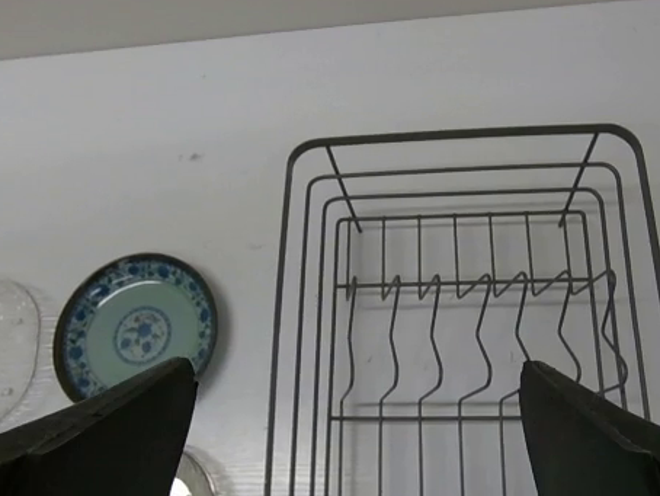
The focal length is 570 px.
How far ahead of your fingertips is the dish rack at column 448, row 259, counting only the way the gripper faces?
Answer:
Approx. 0.264 m.
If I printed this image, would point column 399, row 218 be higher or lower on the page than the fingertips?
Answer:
Higher.
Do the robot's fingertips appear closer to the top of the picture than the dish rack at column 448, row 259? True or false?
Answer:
False.
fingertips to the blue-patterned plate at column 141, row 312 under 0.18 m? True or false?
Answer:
False.
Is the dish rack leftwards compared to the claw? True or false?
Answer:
False.
